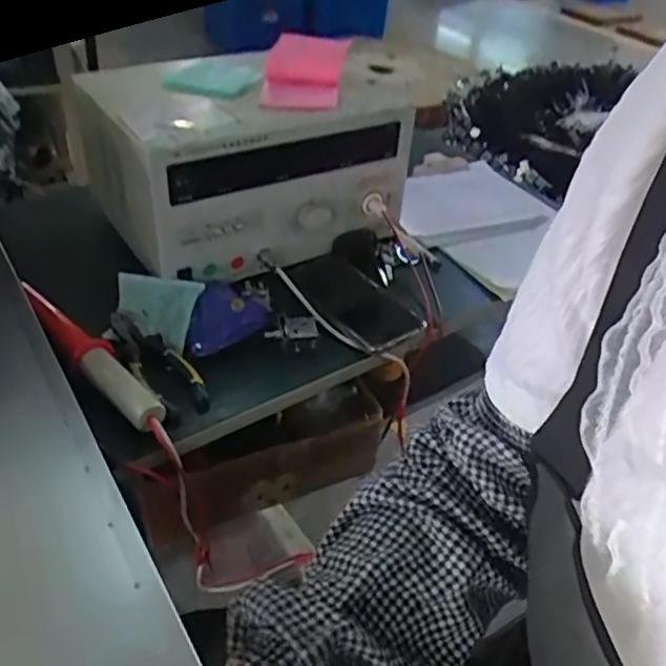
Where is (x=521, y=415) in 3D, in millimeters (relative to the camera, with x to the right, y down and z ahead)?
(92, 40, 326)

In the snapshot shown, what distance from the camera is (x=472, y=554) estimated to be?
0.338 metres

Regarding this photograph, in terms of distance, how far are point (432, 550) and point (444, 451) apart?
0.185ft

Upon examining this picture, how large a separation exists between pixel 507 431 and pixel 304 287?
0.510 meters

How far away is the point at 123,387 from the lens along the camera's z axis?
60.0cm

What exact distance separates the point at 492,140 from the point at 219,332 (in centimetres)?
204.3

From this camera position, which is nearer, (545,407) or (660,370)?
(660,370)

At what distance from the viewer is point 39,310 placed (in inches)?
25.74

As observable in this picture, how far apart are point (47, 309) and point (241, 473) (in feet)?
0.836

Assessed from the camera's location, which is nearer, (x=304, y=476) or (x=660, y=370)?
(x=660, y=370)

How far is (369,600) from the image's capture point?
32.8cm

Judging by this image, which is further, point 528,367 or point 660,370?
point 528,367

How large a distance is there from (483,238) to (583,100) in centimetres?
187.9

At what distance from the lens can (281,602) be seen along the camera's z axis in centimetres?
31.2

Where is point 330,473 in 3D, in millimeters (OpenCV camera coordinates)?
(-3, 161, 767)

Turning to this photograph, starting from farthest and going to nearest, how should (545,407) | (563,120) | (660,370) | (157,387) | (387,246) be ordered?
1. (563,120)
2. (387,246)
3. (157,387)
4. (545,407)
5. (660,370)

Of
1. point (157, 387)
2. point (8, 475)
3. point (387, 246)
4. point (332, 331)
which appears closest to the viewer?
point (8, 475)

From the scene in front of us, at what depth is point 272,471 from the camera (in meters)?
0.712

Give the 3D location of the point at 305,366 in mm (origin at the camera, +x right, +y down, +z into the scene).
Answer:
(-28, 33, 666)

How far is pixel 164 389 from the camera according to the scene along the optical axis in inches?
24.61

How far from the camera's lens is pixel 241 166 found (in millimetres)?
685

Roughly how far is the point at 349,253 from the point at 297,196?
12.1 cm

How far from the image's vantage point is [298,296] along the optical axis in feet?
2.401
